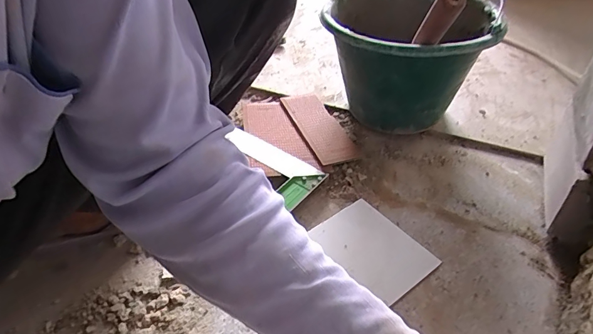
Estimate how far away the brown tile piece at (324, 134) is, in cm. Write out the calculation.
Edge pixels: (298, 95), (344, 162)
Actual span ~ 14.0 cm
Span in the image = sqrt((344 - 298)**2 + (162 - 95)**2) = 81 px
Focal length ~ 390 px
Depth = focal length * actual span / span in the image = 390 * 14.0 / 81 = 67.4 cm
